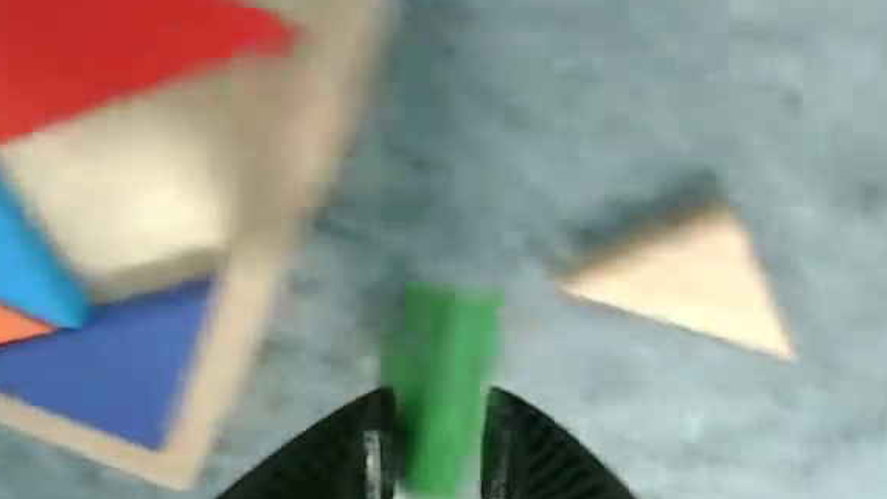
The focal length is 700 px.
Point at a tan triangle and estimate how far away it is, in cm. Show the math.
Pixel: (685, 283)
Edges: (674, 323), (708, 207)
Span in the image = √((708 − 674)² + (323 − 207)²) = 121 px
Actual span ≈ 2.3 cm
Depth = focal length × actual span ÷ span in the image = 700 × 2.3 ÷ 121 = 13.3 cm
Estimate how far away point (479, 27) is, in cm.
11.4
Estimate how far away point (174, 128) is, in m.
0.125
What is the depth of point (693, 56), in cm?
11.5
